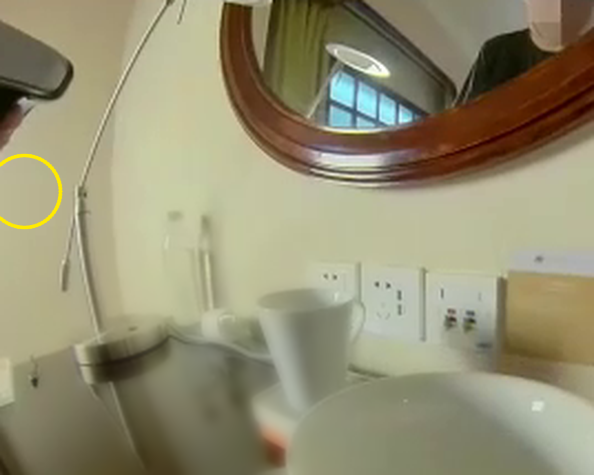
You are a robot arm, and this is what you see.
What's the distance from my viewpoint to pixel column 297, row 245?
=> about 0.524 metres
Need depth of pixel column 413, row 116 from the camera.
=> about 0.353 metres
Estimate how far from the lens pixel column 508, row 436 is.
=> about 0.069 metres
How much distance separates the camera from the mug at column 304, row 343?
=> about 0.266 metres
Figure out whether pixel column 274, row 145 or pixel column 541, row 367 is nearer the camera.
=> pixel column 541, row 367
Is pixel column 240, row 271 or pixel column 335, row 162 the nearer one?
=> pixel column 335, row 162
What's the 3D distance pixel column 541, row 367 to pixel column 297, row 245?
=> about 0.377 metres
